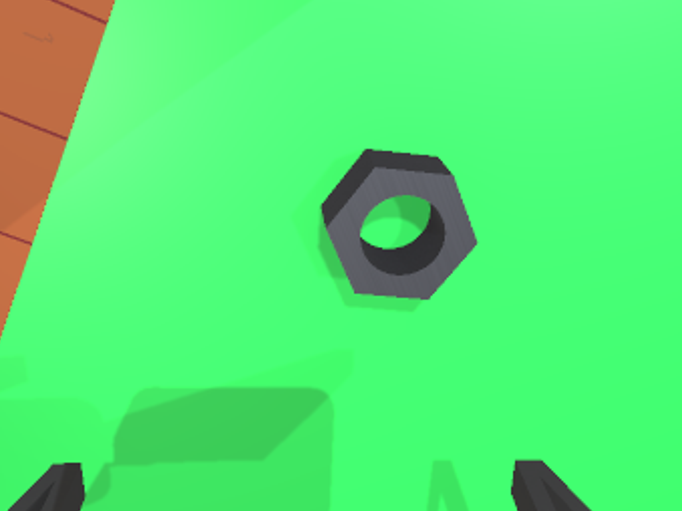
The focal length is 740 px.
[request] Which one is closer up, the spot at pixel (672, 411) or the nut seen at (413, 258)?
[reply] The nut seen at (413, 258)
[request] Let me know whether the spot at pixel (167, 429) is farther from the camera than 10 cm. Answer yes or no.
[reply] Yes
